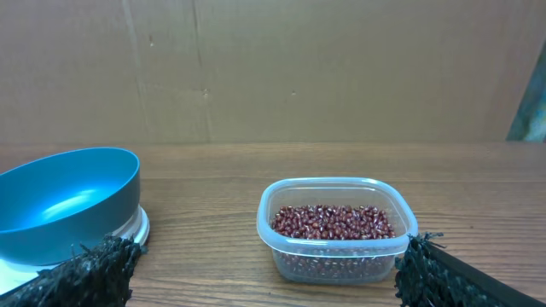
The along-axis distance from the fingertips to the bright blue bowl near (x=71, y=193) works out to 24.4 cm.
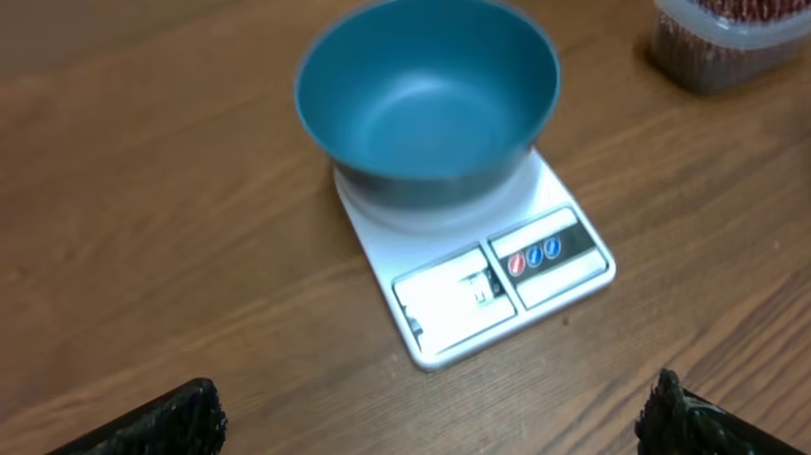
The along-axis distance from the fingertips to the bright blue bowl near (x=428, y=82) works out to 30.9 cm.
